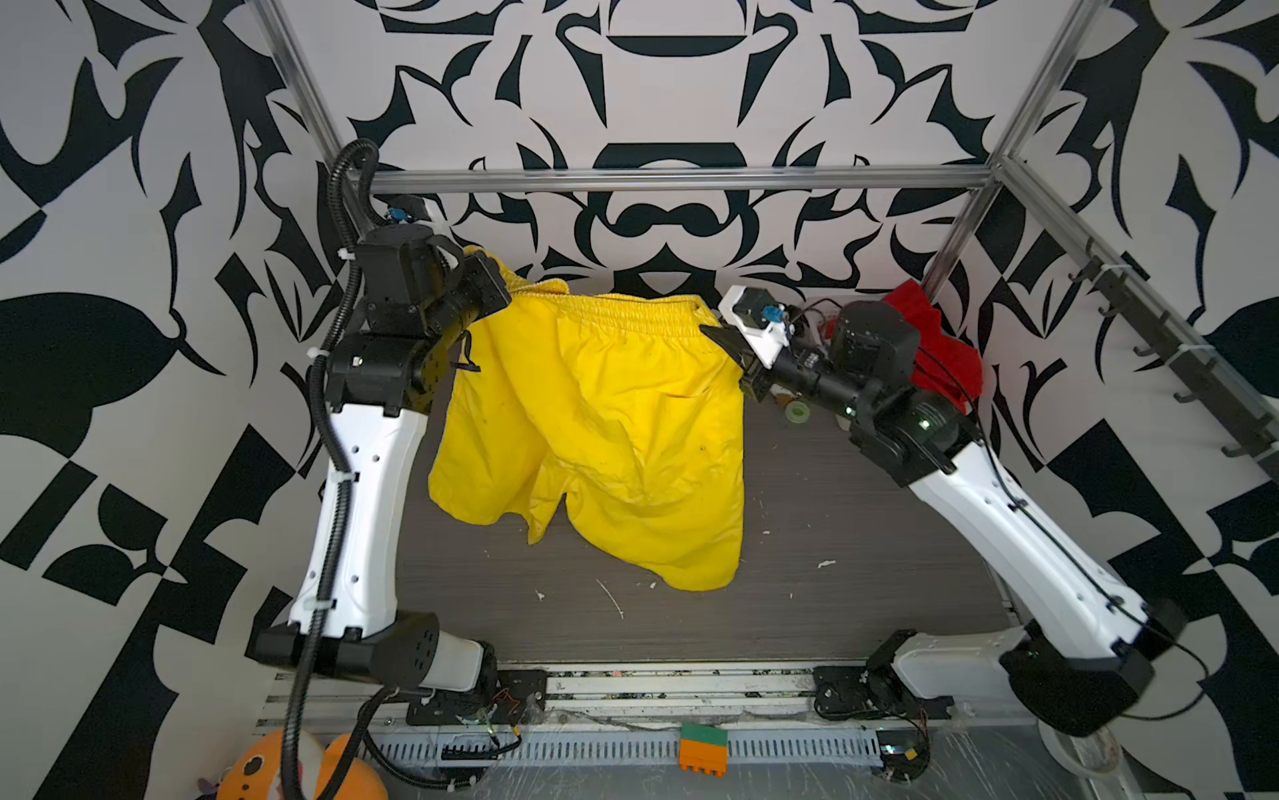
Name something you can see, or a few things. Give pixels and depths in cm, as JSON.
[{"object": "green circuit board", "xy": [904, 751], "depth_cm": 72.2}, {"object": "white slotted cable duct", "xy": [645, 745], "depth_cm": 71.7}, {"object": "orange green toy block", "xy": [704, 748], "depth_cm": 70.6}]
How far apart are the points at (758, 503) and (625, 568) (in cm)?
28.4
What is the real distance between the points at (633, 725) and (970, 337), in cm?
96.7
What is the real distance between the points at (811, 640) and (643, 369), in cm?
52.6
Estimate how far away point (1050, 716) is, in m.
0.442
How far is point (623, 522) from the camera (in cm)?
82.0
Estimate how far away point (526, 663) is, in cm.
78.5
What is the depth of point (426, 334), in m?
0.457
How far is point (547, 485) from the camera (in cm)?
80.9
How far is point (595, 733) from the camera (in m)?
0.730
